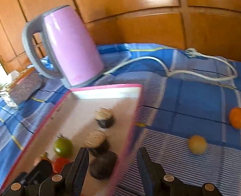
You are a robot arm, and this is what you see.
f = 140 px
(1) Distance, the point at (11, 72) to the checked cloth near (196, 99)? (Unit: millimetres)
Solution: ~631 millimetres
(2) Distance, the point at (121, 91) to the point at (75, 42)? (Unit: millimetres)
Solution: ~186 millimetres
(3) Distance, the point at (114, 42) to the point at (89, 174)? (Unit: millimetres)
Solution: ~477 millimetres
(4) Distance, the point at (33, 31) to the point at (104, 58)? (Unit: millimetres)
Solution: ~294 millimetres
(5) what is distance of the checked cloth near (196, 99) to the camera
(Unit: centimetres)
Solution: ~25.4 centimetres
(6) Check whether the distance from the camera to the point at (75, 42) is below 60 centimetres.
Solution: Yes
